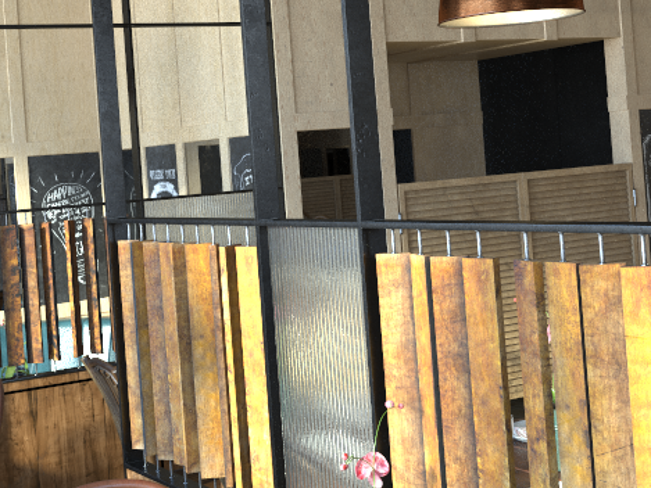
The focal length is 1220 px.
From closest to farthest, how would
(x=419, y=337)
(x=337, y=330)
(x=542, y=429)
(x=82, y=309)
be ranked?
(x=542, y=429), (x=419, y=337), (x=337, y=330), (x=82, y=309)

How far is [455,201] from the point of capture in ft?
17.7

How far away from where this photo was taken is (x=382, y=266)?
6.67 ft

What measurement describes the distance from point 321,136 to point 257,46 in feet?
8.76

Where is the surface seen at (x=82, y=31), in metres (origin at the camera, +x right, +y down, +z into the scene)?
(-1.27, -1.11, 6.28)

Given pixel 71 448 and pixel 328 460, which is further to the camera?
pixel 71 448

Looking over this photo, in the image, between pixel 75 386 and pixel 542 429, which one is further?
pixel 75 386

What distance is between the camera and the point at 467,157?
6771mm

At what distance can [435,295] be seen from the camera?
1.92 meters

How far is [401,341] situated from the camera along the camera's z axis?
2.03m

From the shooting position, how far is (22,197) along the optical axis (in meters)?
6.12

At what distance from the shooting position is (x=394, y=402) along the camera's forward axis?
205 cm

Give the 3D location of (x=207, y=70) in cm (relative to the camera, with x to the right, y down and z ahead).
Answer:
(-52, -77, 537)

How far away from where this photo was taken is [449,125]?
669 centimetres

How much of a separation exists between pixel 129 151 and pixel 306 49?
1541 mm

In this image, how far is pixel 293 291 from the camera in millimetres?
2289

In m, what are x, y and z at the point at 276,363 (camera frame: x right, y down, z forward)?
(-0.09, 0.23, 2.37)

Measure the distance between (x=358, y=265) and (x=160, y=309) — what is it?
83cm

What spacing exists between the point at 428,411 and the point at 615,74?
432cm

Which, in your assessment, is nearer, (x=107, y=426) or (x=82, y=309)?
(x=107, y=426)

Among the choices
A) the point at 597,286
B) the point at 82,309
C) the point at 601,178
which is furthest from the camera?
the point at 82,309

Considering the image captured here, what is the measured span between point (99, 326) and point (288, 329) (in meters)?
2.30

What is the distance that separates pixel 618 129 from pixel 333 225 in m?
4.16
